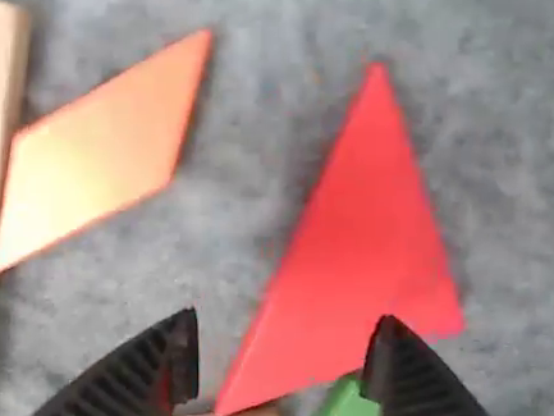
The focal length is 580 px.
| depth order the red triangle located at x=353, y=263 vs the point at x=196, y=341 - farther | red triangle located at x=353, y=263 |
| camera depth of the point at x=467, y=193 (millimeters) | 144 |
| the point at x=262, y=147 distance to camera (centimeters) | 13.9 |
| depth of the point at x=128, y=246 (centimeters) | 14.5 |
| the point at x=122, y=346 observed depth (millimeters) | 111 |
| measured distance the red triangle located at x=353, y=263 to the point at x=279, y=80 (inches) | 1.9 |
